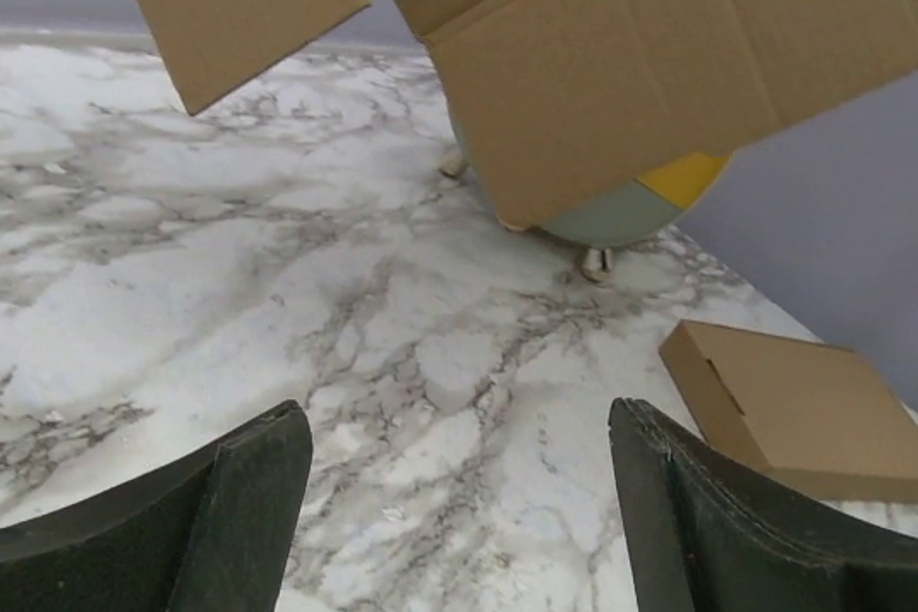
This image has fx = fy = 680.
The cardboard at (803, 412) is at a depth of 0.463 metres.
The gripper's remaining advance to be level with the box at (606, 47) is 0.092 metres.
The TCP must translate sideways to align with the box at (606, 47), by 0.039 metres to the right.
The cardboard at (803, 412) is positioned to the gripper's right.
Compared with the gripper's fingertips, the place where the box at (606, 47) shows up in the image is higher.
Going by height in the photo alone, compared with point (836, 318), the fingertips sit lower.
